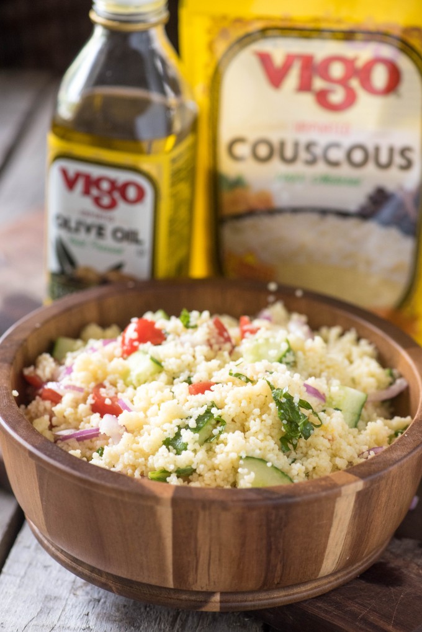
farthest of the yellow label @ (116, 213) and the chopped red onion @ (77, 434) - the yellow label
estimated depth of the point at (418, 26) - 0.698 meters
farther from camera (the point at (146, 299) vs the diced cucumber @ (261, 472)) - the point at (146, 299)
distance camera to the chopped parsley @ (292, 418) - 0.544 meters
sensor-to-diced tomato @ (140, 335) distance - 0.621 meters
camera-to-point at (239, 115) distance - 0.742 meters
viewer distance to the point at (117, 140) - 0.691 meters
